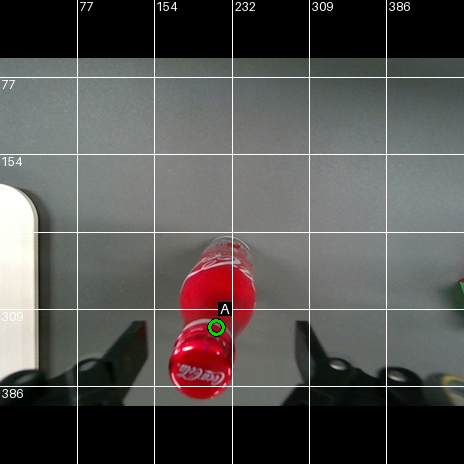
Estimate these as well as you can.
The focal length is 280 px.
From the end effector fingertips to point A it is 2.6 cm.
